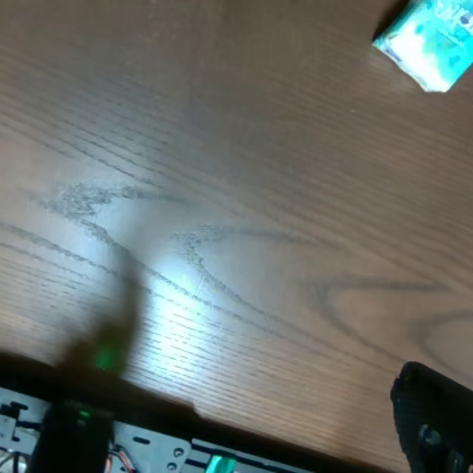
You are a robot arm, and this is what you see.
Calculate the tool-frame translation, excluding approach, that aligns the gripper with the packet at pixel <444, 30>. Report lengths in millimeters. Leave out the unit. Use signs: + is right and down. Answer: (151, -72)
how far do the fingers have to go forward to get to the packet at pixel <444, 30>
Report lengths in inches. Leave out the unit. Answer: 7.9
